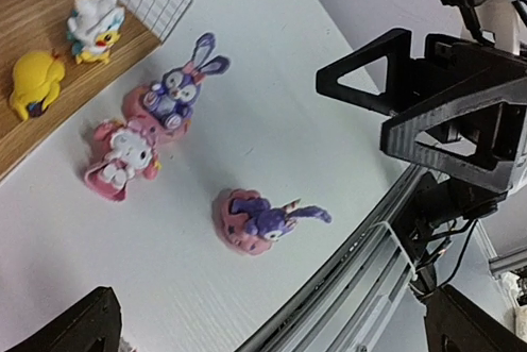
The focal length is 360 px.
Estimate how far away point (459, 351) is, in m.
0.073
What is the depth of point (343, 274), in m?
0.378
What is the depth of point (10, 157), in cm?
21.2
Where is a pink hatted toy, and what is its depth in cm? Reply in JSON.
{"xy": [128, 144], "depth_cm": 25.7}
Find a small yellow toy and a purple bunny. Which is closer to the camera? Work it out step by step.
Small yellow toy: pixel (37, 69), depth ≈ 20.3 cm
Purple bunny: pixel (170, 100), depth ≈ 31.4 cm
Comparison: 20.3 < 31.4
Closer: small yellow toy
